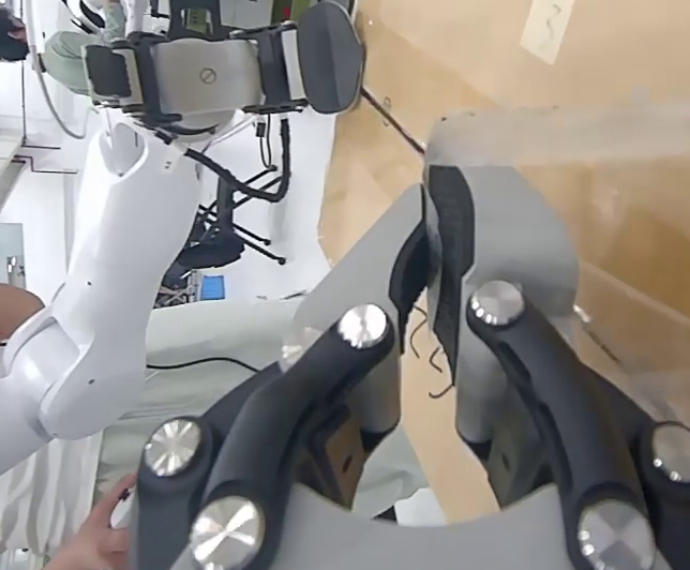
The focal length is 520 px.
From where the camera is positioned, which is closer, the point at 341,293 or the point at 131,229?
the point at 341,293

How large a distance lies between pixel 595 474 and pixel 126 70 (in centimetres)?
26.1

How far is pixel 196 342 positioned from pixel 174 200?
421 mm

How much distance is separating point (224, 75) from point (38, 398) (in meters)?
0.350

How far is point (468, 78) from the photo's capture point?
0.177 meters

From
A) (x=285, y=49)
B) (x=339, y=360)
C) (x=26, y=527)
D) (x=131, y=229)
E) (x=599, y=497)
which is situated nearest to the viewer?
(x=599, y=497)

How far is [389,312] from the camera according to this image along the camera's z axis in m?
0.091

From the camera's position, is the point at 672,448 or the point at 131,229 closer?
the point at 672,448

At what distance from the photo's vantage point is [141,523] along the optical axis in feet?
0.237

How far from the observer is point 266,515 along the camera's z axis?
0.213 ft

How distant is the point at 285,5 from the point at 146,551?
1.804 m

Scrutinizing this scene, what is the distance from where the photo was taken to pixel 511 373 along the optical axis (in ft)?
0.256

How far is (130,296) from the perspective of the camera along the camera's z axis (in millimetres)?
457

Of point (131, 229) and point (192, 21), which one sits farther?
point (131, 229)

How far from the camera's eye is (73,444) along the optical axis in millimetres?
727

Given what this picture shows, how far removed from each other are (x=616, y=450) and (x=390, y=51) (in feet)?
0.711

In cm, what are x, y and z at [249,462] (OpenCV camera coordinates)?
(-1.2, 2.1, 7.0)

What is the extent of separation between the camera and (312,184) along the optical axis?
9.452 feet

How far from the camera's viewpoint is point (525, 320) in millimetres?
80

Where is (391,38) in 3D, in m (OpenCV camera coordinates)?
(0.019, -0.117, 0.231)

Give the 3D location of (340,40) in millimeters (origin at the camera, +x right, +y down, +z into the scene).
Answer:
(-6, -131, 264)

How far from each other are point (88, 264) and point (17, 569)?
1.705 feet

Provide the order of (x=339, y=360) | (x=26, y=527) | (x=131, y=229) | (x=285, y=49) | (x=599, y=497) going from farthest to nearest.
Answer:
(x=26, y=527), (x=131, y=229), (x=285, y=49), (x=339, y=360), (x=599, y=497)
